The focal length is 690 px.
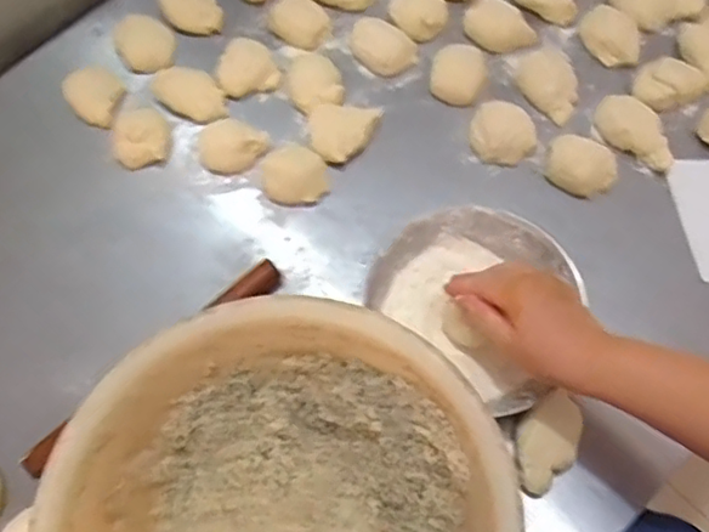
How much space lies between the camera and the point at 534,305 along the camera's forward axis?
1.752 ft

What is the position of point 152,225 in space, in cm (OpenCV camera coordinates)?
(-20.5, -4.1, 69.9)

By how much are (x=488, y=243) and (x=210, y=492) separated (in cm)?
33.5

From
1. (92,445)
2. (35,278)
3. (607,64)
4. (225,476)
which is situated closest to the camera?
(92,445)

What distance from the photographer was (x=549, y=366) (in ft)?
1.723

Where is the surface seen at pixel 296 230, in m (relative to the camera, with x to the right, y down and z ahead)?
(-0.057, -0.036, 0.684)

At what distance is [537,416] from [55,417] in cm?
42.9

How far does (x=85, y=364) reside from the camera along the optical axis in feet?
2.102

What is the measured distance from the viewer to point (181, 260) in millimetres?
696

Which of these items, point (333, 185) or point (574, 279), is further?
point (333, 185)

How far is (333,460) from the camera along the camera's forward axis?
1.961 ft

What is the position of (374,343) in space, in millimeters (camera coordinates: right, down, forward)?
(16, 60, 540)

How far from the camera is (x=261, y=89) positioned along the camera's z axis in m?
0.737

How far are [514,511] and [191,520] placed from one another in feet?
0.901

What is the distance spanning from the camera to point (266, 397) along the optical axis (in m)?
0.595

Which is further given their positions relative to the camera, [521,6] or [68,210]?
[521,6]

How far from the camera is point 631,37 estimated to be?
2.384 feet

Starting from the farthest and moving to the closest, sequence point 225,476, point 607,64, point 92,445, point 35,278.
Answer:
point 607,64
point 35,278
point 225,476
point 92,445

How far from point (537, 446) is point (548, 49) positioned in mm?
419

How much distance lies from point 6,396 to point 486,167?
50.8 centimetres

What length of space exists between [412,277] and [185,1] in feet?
1.357

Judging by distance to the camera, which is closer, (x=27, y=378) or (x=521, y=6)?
(x=27, y=378)

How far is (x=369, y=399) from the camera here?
1.836 feet
